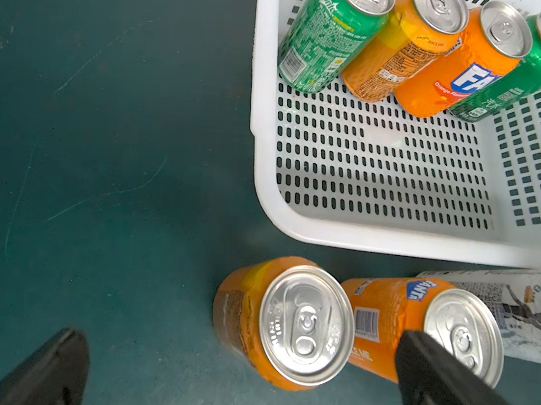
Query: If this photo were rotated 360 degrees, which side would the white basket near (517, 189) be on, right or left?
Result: right
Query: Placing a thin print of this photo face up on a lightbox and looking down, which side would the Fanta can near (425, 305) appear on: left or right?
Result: right
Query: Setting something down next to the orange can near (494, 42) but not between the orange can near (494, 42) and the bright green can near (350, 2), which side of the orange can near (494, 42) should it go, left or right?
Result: right
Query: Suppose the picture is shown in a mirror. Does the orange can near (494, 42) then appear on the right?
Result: no
